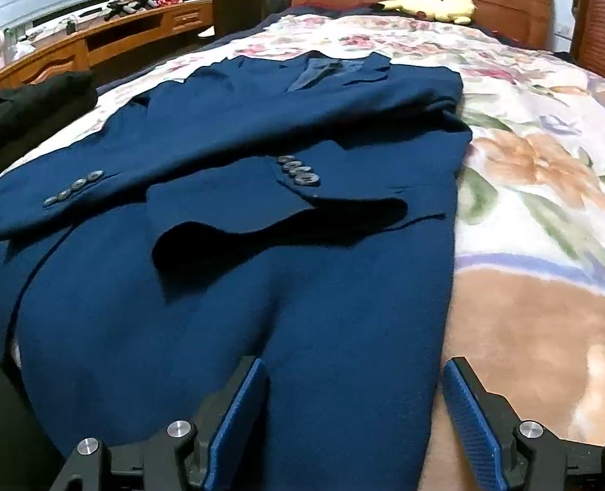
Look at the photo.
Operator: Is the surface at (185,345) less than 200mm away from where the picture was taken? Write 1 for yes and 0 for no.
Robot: 1
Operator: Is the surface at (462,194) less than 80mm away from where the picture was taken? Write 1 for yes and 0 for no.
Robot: 0
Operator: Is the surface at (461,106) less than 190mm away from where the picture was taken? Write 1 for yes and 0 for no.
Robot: 0
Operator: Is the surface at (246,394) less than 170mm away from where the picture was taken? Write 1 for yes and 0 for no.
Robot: 1
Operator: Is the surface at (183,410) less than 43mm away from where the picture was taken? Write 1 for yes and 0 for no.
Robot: 0
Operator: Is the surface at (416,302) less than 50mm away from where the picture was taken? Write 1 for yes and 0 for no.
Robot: 0
